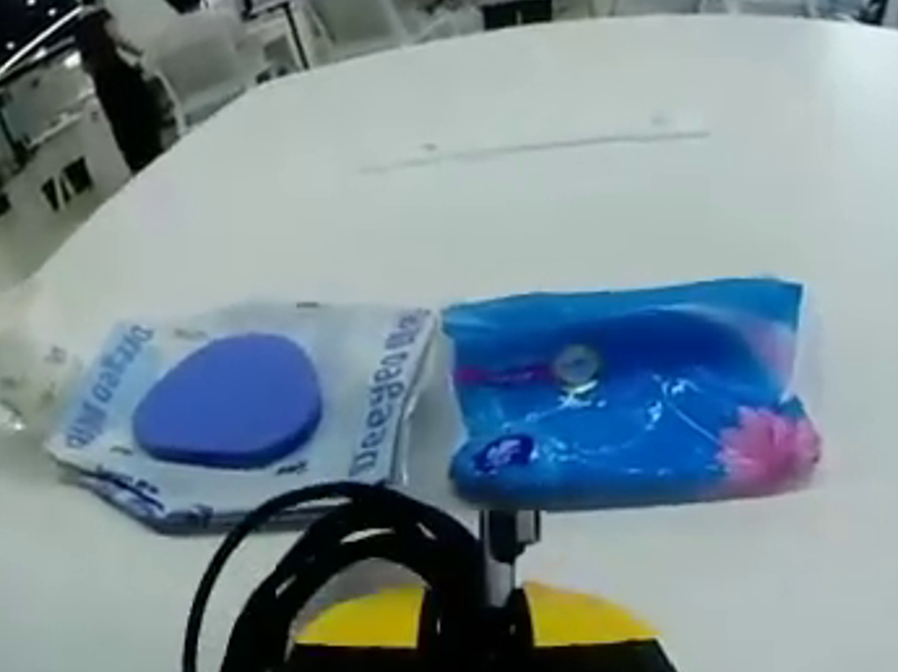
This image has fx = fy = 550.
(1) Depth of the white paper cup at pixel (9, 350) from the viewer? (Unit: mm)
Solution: 220 millimeters.
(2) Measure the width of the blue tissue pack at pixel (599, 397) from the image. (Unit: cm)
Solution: 7 centimeters.
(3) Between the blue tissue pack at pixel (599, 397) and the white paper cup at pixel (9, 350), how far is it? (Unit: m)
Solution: 0.30 meters.
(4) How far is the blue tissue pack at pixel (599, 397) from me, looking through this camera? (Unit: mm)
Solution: 191 millimeters.
